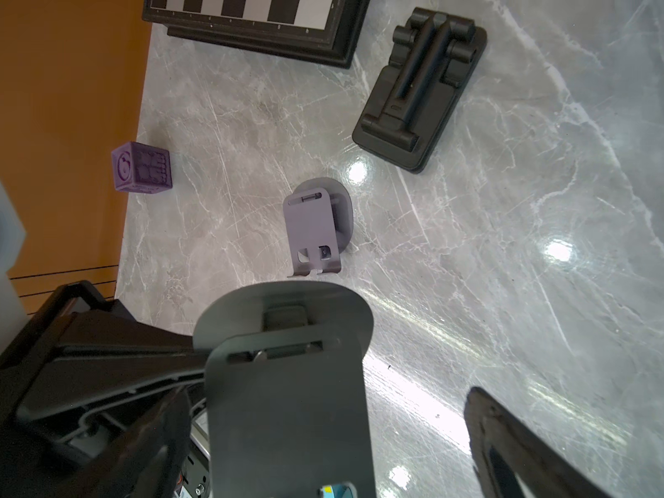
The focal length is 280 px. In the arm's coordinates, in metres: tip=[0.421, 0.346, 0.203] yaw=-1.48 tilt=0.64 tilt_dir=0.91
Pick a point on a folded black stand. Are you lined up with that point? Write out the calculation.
Folded black stand: pixel (420, 87)
Going straight down, the gripper lands at: (341, 388)
Error right in the image: about -0.001 m
Error up in the image: about 0.162 m
Image right, in the arm's axes = (cos(yaw), sin(yaw)) = (cos(-1.48), sin(-1.48)) = (0.091, -0.996)
Image up, in the arm's axes = (-sin(yaw), cos(yaw)) = (0.996, 0.091)
Move = error right * image right + error up * image up = -0.001 * (0.091, -0.996) + 0.162 * (0.996, 0.091) = (0.161, 0.016) m
Target = tip + move = (0.421, 0.346) + (0.161, 0.016) = (0.582, 0.362) m
Length of the move = sqrt(0.161^2 + 0.016^2) = 0.162 m
Lined up (within 0.02 m)? 0.162 >= 0.02, so no
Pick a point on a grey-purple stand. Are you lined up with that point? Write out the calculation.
Grey-purple stand: pixel (318, 229)
Going straight down, the gripper lands at: (341, 388)
Error right in the image: about -0.103 m
Error up in the image: about 0.056 m
Image right, in the arm's axes = (cos(yaw), sin(yaw)) = (cos(-1.48), sin(-1.48)) = (0.091, -0.996)
Image up, in the arm's axes = (-sin(yaw), cos(yaw)) = (0.996, 0.091)
Move = error right * image right + error up * image up = -0.103 * (0.091, -0.996) + 0.056 * (0.996, 0.091) = (0.046, 0.108) m
Target = tip + move = (0.421, 0.346) + (0.046, 0.108) = (0.467, 0.454) m
Length of the move = sqrt(0.046^2 + 0.108^2) = 0.117 m
Lined up (within 0.02 m)? 0.117 >= 0.02, so no
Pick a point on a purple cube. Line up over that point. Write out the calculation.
Purple cube: pixel (141, 168)
Going straight down, the gripper lands at: (341, 388)
Error right in the image: about -0.377 m
Error up in the image: about 0.135 m
Image right, in the arm's axes = (cos(yaw), sin(yaw)) = (cos(-1.48), sin(-1.48)) = (0.091, -0.996)
Image up, in the arm's axes = (-sin(yaw), cos(yaw)) = (0.996, 0.091)
Move = error right * image right + error up * image up = -0.377 * (0.091, -0.996) + 0.135 * (0.996, 0.091) = (0.100, 0.388) m
Target = tip + move = (0.421, 0.346) + (0.100, 0.388) = (0.521, 0.734) m
Length of the move = sqrt(0.100^2 + 0.388^2) = 0.401 m
Lined up before moving (within 0.02 m)? 0.401 >= 0.02, so no
